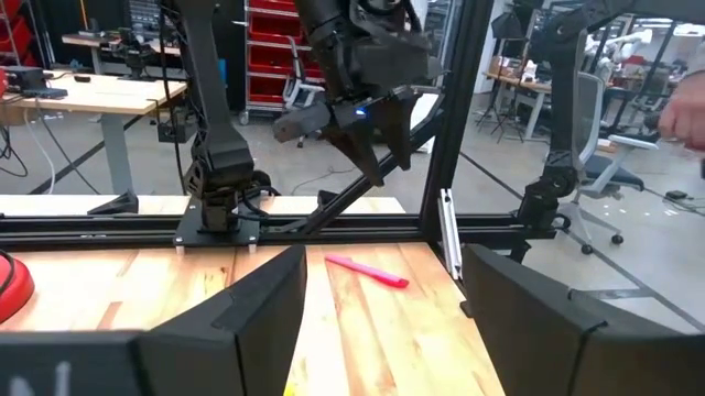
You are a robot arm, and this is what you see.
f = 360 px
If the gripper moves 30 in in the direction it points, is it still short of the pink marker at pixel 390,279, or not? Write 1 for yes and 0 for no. 0
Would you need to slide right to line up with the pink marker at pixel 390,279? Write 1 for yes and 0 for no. 1
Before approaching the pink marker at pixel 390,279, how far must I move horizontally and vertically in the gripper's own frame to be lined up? 1.6 in to the right, 9.3 in down
